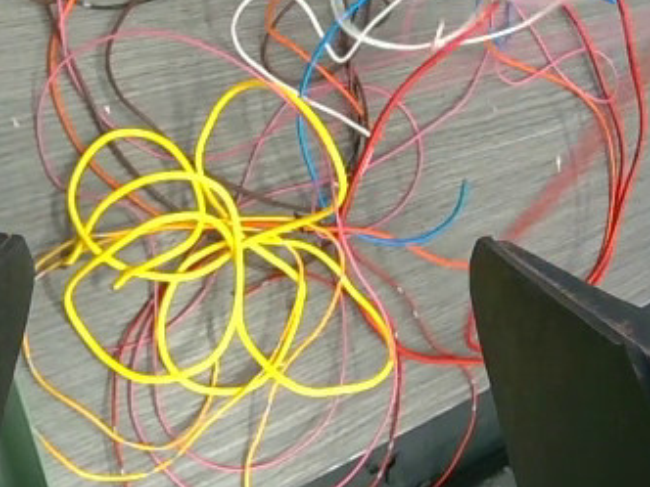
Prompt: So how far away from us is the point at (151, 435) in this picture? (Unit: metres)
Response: 0.297 m

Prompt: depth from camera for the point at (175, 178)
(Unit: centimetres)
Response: 29.7 cm

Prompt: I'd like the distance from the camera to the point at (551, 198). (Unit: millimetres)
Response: 418 mm

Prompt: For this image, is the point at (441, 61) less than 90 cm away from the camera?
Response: Yes

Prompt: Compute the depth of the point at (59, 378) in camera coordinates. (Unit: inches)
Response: 10.9 in

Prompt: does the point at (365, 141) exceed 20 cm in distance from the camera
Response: Yes

